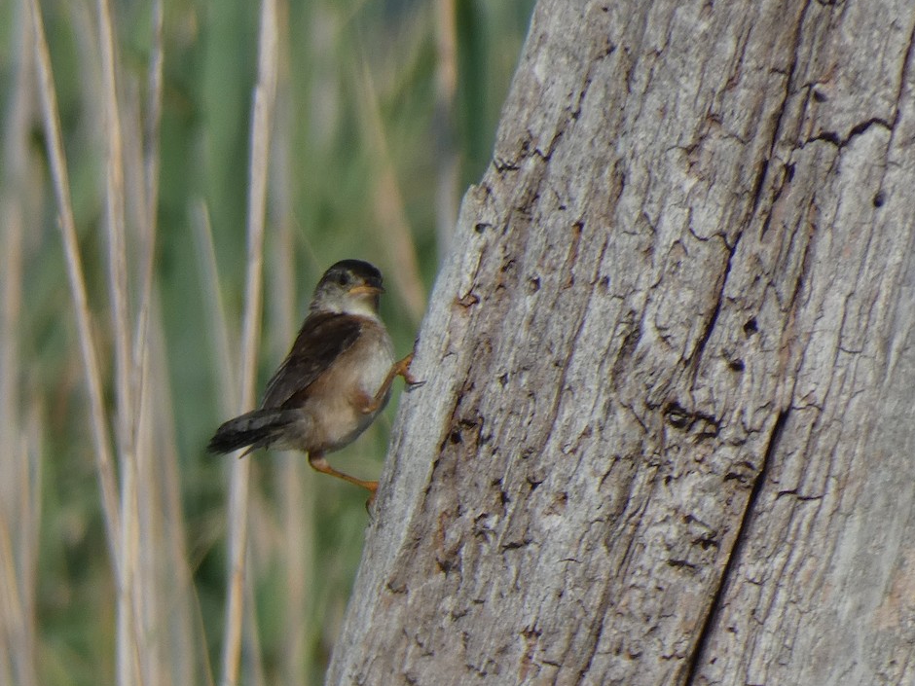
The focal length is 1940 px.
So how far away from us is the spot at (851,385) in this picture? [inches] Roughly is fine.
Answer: Estimated at 20 in.
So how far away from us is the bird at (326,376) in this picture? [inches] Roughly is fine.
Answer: Estimated at 32 in.
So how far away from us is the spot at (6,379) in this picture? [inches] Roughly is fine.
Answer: Estimated at 31 in.
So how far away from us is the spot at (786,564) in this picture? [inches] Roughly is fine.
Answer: Estimated at 20 in.
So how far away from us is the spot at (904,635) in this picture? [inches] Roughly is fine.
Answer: Estimated at 20 in.
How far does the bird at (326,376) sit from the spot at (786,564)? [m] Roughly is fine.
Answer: It comes to 0.35 m.
